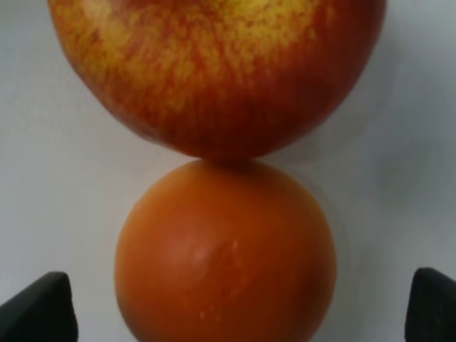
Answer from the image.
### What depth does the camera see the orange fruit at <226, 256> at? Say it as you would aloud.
four inches

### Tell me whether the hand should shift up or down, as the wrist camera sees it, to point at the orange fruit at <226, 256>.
up

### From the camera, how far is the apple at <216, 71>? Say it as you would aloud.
three inches

